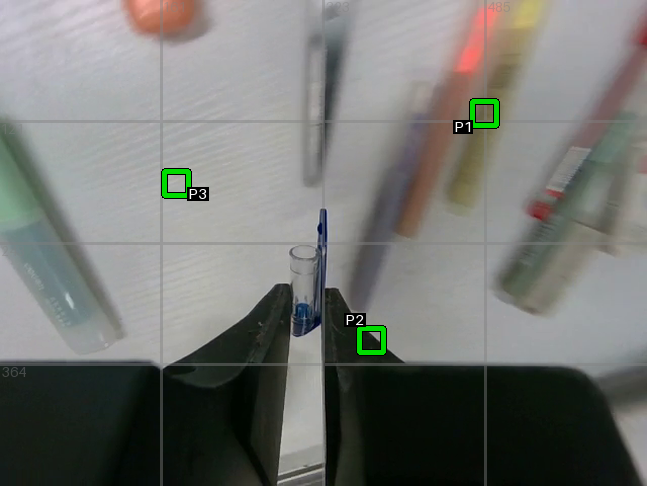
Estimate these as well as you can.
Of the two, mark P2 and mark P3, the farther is mark P3.
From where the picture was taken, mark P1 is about 0.171 meters away.
